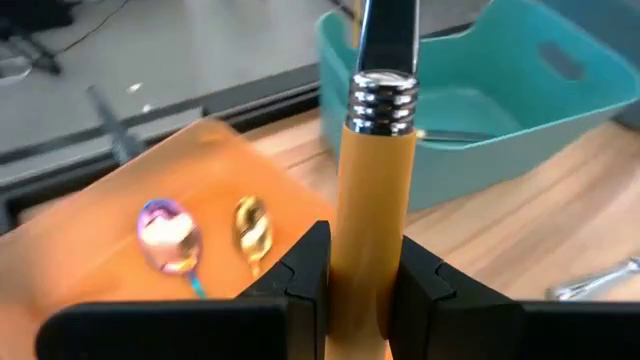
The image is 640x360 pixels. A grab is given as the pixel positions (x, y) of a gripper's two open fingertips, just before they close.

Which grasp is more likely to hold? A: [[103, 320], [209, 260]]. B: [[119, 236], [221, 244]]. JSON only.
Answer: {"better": "B", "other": "slips"}

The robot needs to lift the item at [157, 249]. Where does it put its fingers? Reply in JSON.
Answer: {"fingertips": [[129, 260], [208, 218]]}

